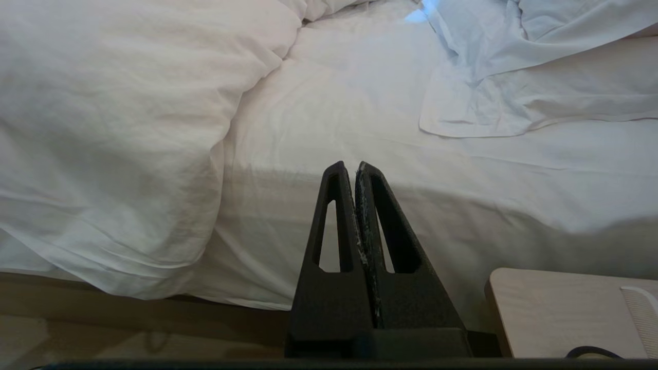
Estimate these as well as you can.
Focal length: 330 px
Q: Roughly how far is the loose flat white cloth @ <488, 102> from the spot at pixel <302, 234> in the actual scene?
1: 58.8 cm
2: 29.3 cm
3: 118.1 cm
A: 2
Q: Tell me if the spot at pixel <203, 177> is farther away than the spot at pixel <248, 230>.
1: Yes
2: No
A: 2
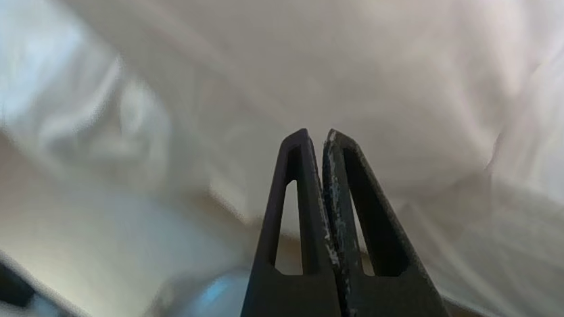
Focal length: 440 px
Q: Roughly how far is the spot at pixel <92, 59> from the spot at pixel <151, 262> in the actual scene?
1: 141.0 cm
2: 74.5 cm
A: 2
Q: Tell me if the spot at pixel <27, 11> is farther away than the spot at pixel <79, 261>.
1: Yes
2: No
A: 2
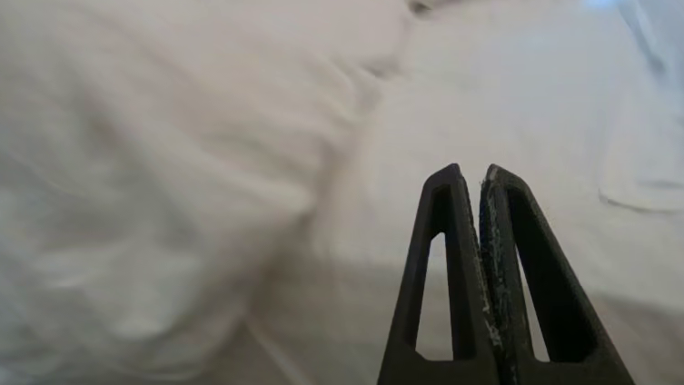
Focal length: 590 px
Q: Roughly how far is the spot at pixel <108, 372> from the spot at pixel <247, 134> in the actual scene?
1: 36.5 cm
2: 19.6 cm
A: 2
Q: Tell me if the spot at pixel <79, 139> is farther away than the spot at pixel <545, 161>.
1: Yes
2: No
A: 2
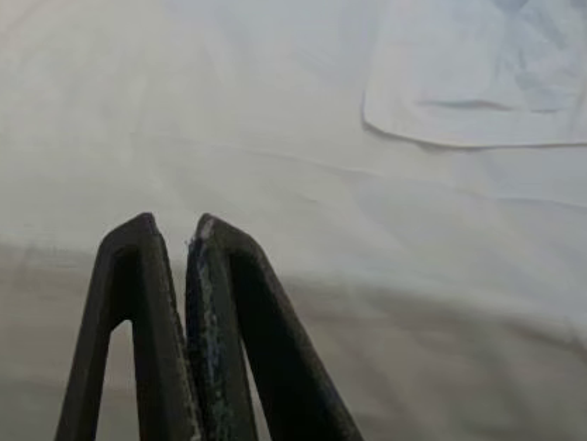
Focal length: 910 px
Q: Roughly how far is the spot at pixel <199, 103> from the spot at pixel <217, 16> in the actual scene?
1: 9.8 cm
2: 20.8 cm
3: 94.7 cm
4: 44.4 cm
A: 1
